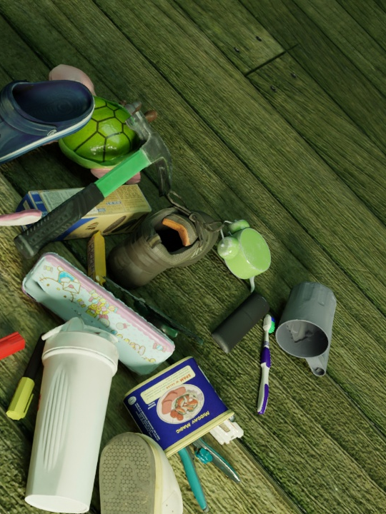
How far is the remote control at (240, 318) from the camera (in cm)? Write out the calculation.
Opposite edges: (264, 298), (218, 345)
Physical size across the view: about 10.6 cm
Size in pixels = sqrt((264 - 218)^2 + (345 - 298)^2) = 66 px
Focal length: about 660 px
Depth = focal length * physical size / size in pixels = 660 * 10.6 / 66 = 106.0 cm
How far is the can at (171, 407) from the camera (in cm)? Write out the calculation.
Opposite edges: (140, 429), (210, 383)
Physical size across the view: about 11.0 cm
Size in pixels = sqrt((210 - 140)^2 + (429 - 383)^2) = 84 px
Depth = focal length * physical size / size in pixels = 660 * 11.0 / 84 = 86.4 cm
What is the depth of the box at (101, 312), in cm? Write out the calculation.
Opposite edges: (33, 266), (164, 361)
Physical size across the view: about 21.8 cm
Size in pixels = sqrt((164 - 33)^2 + (361 - 266)^2) = 162 px
Depth = focal length * physical size / size in pixels = 660 * 21.8 / 162 = 88.8 cm
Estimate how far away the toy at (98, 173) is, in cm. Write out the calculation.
Opposite edges: (66, 64), (128, 183)
Physical size across the view: about 21.7 cm
Size in pixels = sqrt((128 - 66)^2 + (183 - 64)^2) = 134 px
Depth = focal length * physical size / size in pixels = 660 * 21.7 / 134 = 106.9 cm
